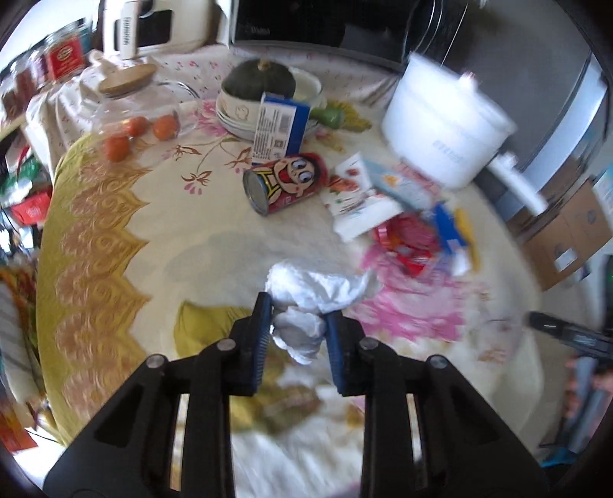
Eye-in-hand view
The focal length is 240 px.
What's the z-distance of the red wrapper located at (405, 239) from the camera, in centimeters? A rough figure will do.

23

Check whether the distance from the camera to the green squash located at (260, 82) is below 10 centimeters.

Nope

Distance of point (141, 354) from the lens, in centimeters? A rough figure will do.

16

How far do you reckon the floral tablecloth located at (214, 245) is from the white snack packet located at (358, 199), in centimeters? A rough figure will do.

16

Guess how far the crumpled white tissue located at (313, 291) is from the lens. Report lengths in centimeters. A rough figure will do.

11

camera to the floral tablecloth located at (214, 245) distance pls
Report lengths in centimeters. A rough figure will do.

23

